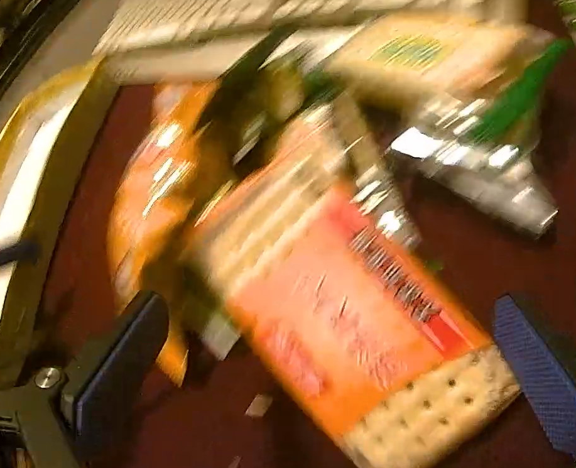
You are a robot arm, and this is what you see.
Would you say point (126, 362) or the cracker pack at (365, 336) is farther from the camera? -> the cracker pack at (365, 336)
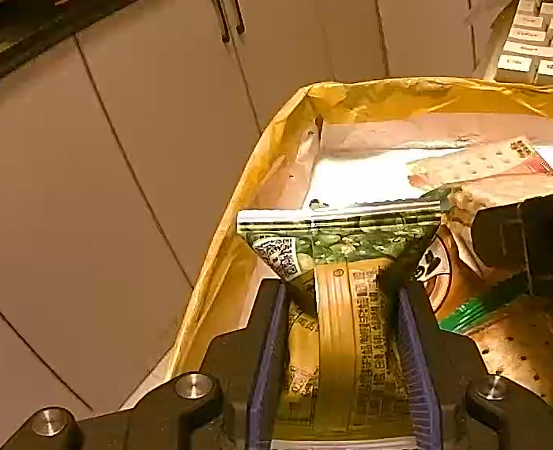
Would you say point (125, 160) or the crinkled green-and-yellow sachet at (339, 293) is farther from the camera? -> point (125, 160)
